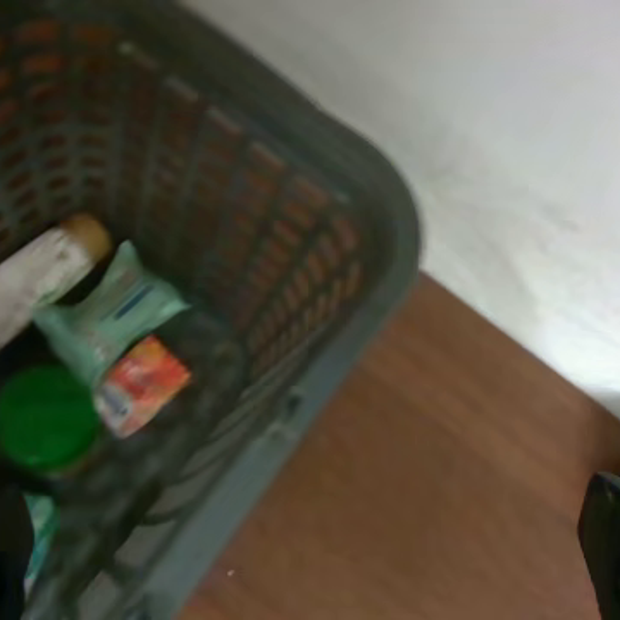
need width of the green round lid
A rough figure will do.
about 0.07 m
